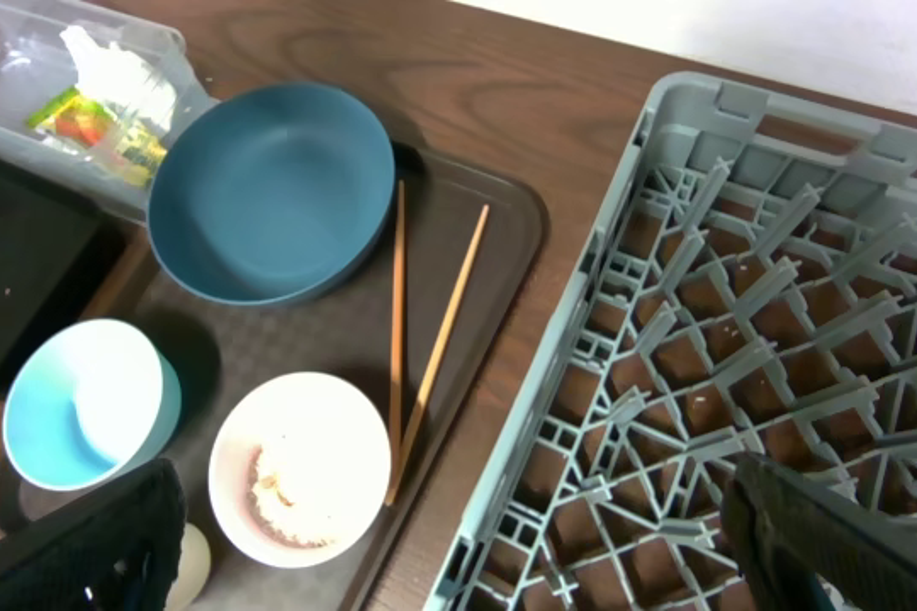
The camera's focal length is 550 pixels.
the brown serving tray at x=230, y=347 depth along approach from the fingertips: 31 centimetres
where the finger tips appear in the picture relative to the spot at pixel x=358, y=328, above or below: below
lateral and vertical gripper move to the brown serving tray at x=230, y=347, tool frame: left: 17 centimetres, then down: 14 centimetres
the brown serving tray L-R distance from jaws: left: 17 centimetres
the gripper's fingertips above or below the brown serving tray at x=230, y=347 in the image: below
